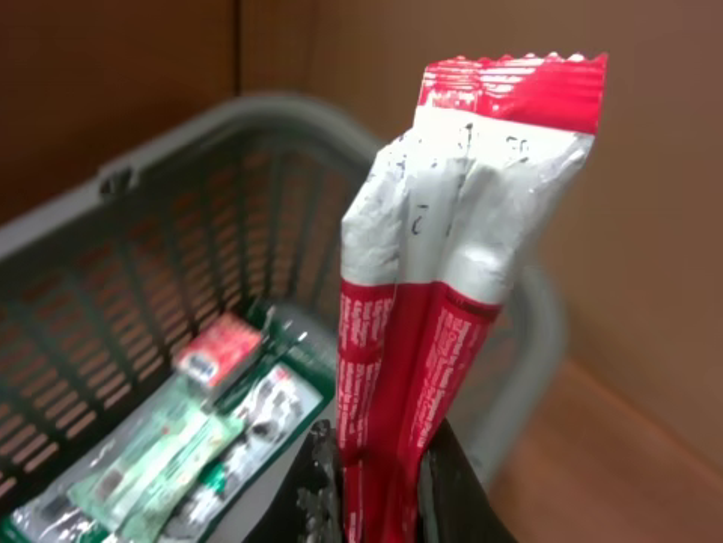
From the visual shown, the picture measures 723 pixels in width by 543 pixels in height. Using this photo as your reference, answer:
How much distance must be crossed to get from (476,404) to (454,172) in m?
0.274

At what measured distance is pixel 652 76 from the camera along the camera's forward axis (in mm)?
388

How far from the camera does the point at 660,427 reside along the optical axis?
2.027 ft

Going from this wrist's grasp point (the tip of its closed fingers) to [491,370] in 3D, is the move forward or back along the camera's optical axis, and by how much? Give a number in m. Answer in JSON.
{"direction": "forward", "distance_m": 0.261}

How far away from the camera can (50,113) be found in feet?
1.404

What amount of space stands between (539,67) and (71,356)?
0.405m

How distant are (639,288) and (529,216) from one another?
0.531m

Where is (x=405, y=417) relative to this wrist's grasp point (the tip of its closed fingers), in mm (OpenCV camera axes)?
(2, -8, -10)

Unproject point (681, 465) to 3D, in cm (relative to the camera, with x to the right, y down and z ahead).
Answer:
(41.0, 24.9, 59.5)

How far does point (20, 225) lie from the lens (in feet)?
0.962

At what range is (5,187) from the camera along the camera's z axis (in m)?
0.439

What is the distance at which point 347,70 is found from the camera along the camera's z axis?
0.603 metres

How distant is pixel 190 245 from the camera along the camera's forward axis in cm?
41.3

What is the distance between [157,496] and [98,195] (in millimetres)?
256

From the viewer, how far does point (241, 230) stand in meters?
0.457

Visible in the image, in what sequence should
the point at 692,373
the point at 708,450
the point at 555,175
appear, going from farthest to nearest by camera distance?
the point at 708,450
the point at 692,373
the point at 555,175

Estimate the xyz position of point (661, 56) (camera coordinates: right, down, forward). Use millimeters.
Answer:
(242, -173, 375)

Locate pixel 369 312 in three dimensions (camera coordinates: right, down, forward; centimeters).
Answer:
(0.1, 0.7, 7.9)

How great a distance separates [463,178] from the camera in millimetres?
74

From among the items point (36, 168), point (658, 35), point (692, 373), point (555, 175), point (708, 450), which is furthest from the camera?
point (708, 450)

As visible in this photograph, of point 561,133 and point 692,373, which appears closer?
point 561,133

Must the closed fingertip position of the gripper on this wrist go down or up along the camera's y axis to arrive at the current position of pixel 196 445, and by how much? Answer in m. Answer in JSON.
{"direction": "down", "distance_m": 0.121}

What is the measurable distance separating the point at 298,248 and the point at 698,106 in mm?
368

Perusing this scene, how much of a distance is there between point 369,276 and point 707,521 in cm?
70.7

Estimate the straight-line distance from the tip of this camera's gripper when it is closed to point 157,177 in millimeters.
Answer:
298

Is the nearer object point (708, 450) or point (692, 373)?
point (692, 373)
